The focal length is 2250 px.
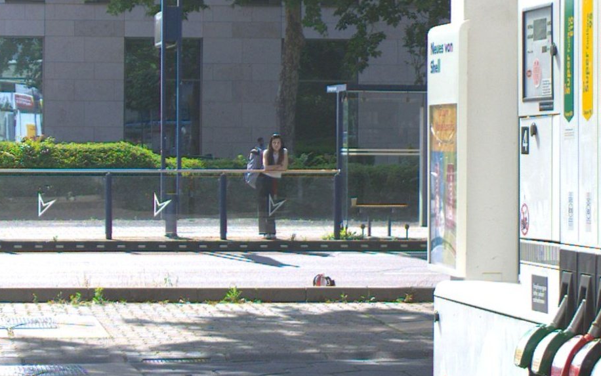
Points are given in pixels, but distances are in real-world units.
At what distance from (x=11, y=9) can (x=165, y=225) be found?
34395 millimetres

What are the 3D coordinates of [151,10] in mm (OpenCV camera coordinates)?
(-4696, -5550, 70785)

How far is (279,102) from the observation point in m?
71.5

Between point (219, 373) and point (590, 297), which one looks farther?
point (219, 373)

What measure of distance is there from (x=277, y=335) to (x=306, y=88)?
41816 mm

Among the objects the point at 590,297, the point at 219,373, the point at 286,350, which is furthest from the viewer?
the point at 286,350

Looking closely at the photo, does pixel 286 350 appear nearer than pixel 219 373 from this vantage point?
No

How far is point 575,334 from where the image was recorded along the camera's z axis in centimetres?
604

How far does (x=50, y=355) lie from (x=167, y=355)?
88 centimetres

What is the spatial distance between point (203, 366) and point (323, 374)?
1.14 m

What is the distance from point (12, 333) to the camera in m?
17.7

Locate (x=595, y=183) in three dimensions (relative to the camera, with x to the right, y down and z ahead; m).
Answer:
(0.78, -0.01, 6.01)

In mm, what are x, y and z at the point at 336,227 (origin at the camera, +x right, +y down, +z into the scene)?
(588, 643, 37370)

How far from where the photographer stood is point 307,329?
1856 centimetres

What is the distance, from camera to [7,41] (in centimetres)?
7054

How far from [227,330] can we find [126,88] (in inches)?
2082

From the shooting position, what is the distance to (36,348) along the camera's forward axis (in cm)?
1712

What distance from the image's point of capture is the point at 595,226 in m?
5.98

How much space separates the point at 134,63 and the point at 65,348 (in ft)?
177

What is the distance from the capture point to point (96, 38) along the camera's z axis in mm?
70608

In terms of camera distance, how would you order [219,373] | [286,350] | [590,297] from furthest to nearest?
[286,350] > [219,373] > [590,297]

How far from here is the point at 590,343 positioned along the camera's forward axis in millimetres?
5876
